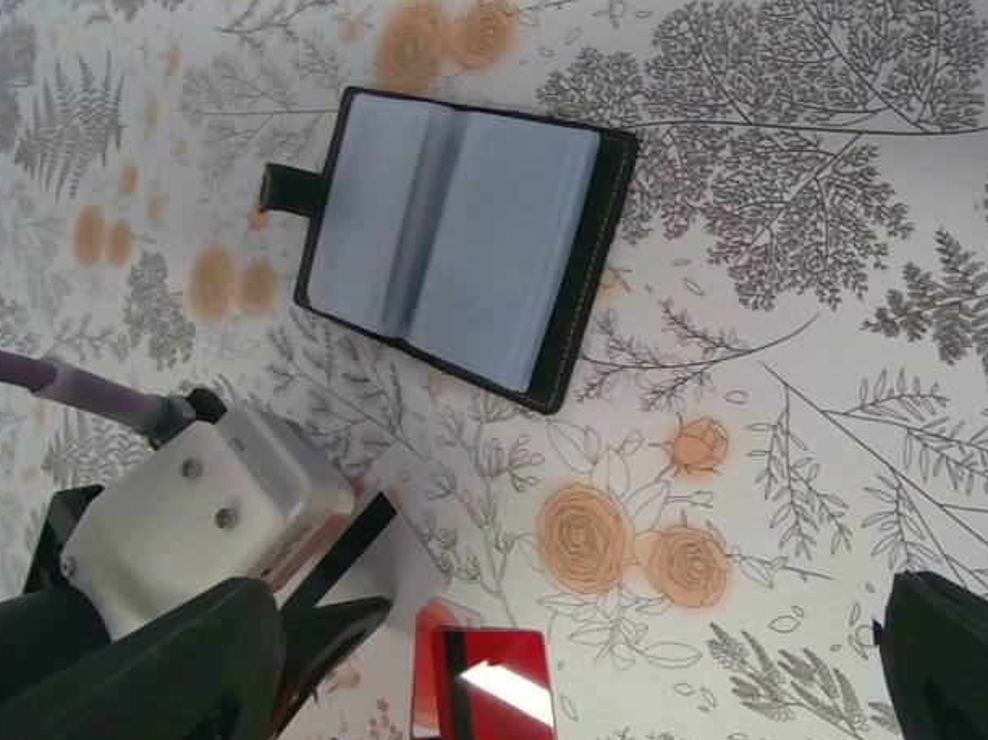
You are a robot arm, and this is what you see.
Looking at this photo, which direction (right or left) should the gripper shift to avoid the card holder at (458, 206)?
Answer:
Right.
Someone wants to drag the card holder at (458, 206) to the black cover at (291, 189). Do they drag it right or left in the picture?
Answer:
Left.
